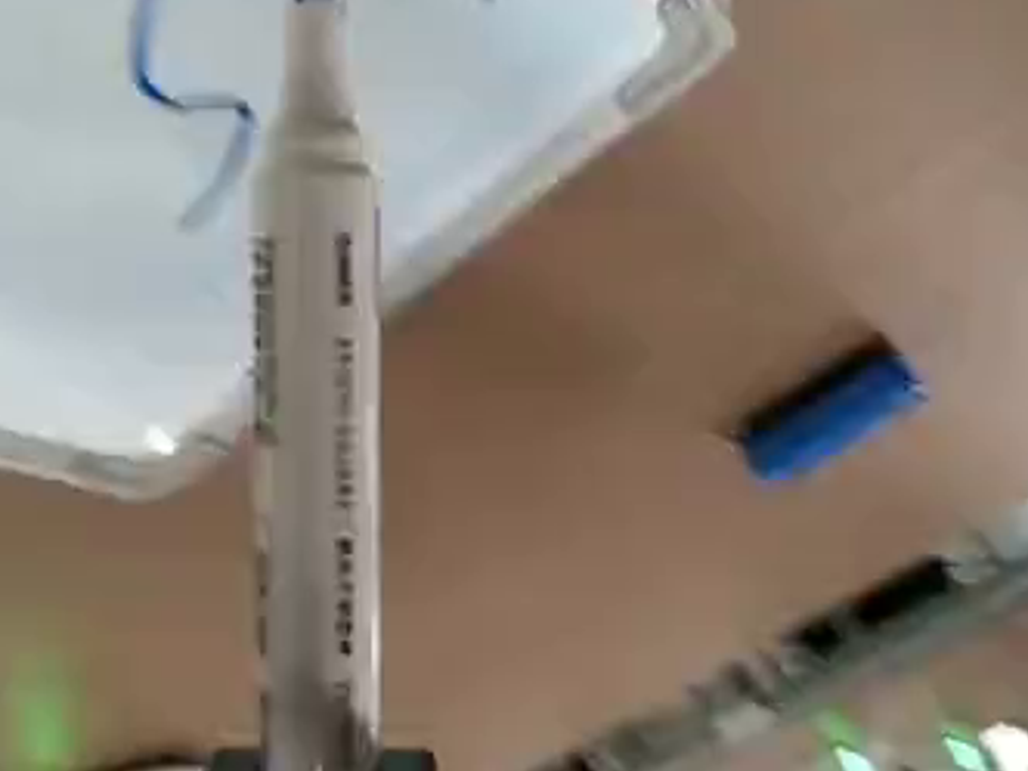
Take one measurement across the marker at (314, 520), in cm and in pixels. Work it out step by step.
True span ~ 1.5 cm
Edges: (255, 520), (379, 520)
Apparent span = 379 - 255 = 124 px
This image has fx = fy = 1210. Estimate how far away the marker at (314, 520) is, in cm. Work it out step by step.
Depth = focal length * true span / apparent span = 1210 * 1.5 / 124 = 14.6 cm
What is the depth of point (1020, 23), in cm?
49.1
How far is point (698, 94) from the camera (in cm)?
45.0
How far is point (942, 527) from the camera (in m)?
1.07
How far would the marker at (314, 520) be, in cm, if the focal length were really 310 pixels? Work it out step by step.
Depth = focal length * true span / apparent span = 310 * 1.5 / 124 = 3.8 cm
